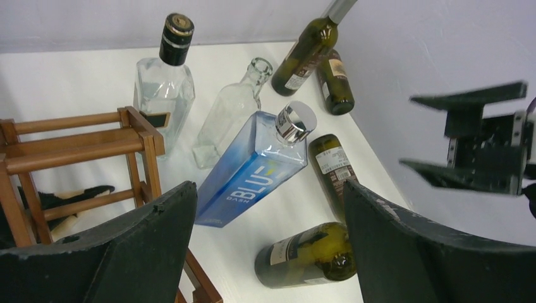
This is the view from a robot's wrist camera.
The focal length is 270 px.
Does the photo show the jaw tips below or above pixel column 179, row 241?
above
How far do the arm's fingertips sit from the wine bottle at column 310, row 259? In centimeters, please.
24.5
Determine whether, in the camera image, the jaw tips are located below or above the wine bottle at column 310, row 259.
above
